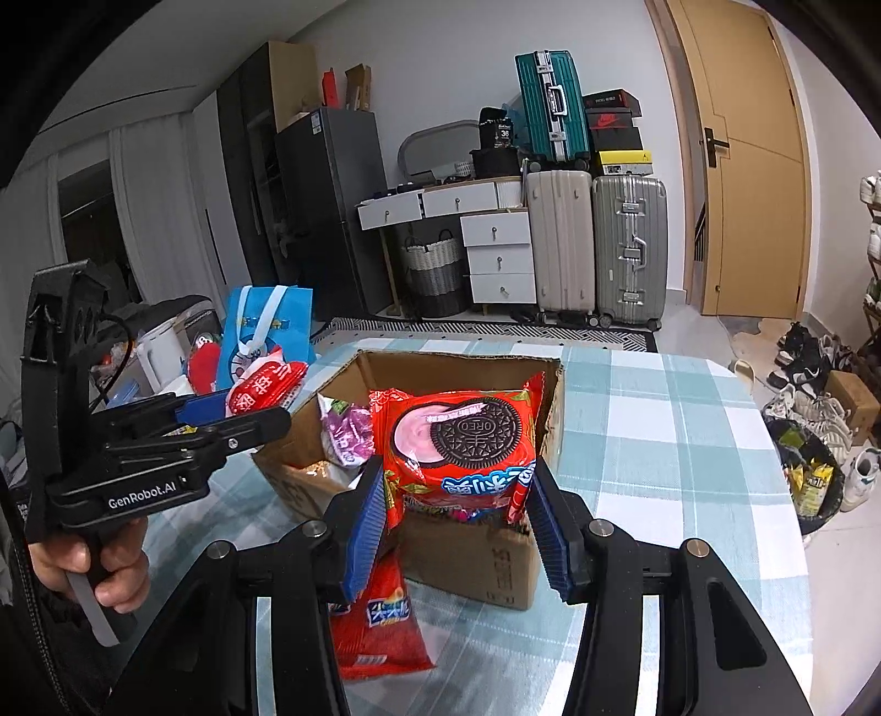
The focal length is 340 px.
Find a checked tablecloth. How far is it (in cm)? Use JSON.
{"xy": [661, 441], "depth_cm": 32.1}
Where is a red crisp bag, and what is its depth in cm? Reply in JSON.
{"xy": [380, 634], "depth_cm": 15.7}
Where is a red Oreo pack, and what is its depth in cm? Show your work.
Location: (463, 446)
Opposite edges: (384, 459), (534, 443)
Size in pixels = √((534 − 384)² + (459 − 443)²) = 151 px
Actual size ≈ 5.1 cm
Depth = focal length × actual size / size in pixels = 340 × 5.1 / 151 = 11.5 cm
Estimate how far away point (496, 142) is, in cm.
142.3
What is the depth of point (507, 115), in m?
1.437
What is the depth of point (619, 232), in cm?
138.9
